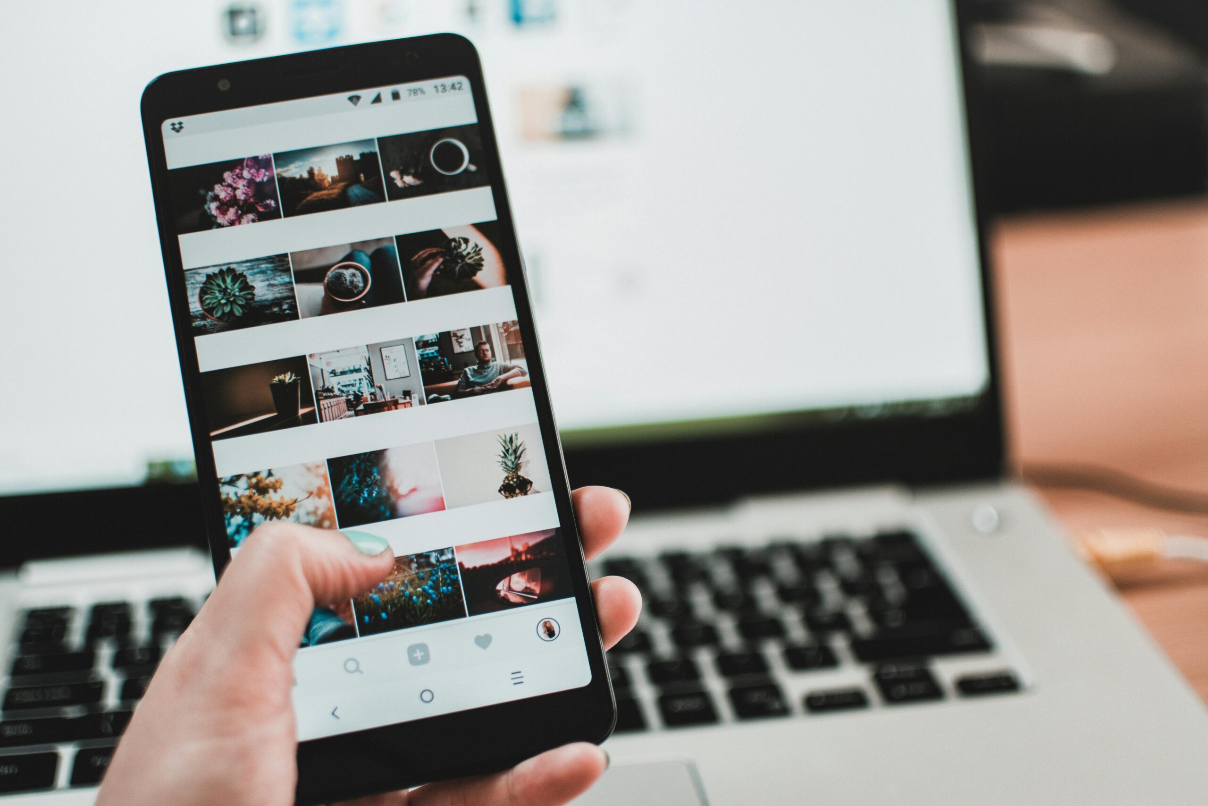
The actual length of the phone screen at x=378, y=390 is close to 5.5 inches.
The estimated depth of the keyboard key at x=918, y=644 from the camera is 10.9 inches.
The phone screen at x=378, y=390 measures 3.0 inches across.
